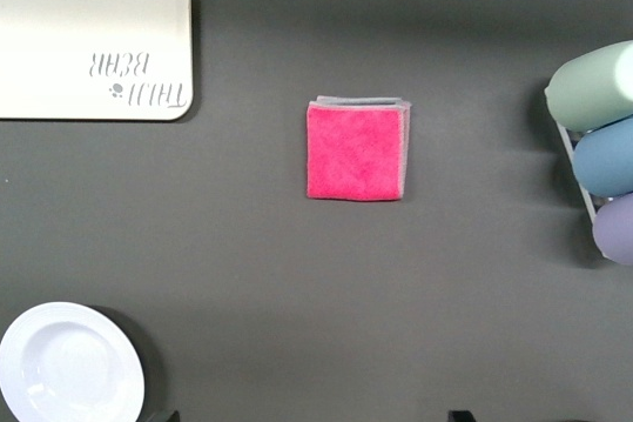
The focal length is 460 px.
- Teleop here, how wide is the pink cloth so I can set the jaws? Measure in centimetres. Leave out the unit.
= 12
